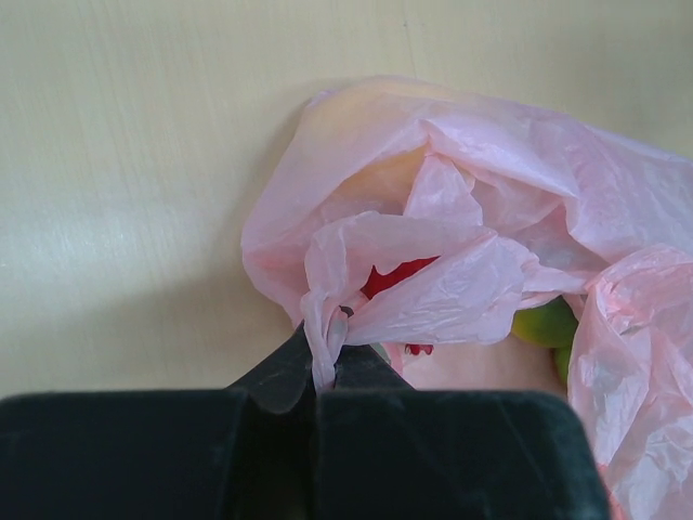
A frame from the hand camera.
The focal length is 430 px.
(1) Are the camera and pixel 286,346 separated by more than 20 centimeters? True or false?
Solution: False.
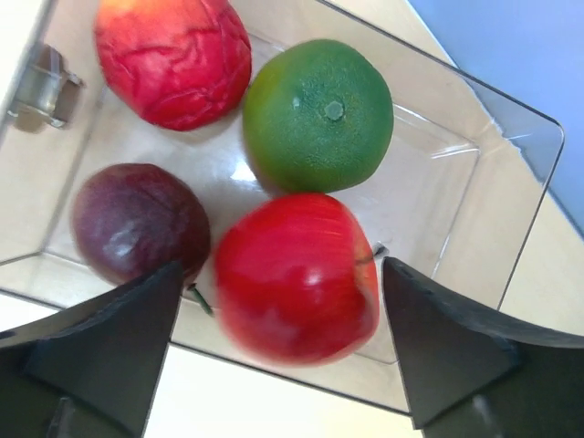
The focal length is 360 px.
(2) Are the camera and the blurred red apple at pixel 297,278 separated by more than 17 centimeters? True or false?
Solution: False.
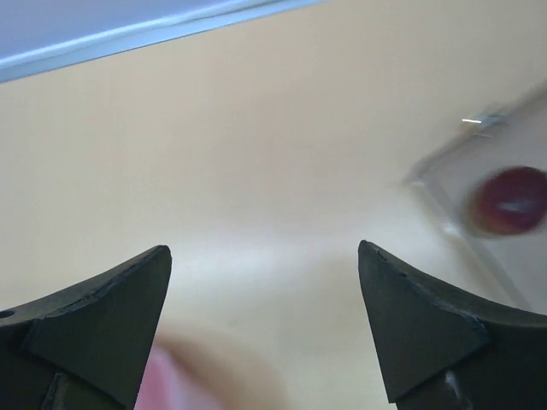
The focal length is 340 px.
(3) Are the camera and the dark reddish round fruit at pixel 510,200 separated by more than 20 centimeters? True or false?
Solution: True.
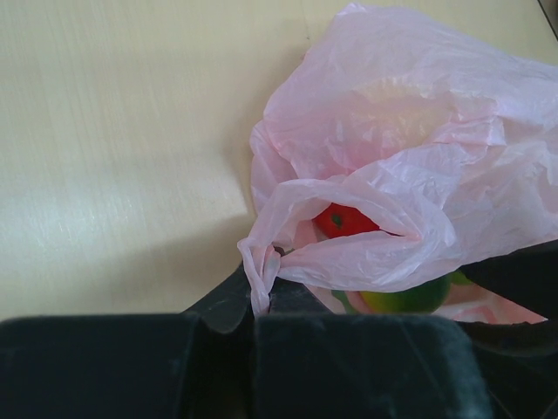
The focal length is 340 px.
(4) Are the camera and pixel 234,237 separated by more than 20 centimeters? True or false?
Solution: True.
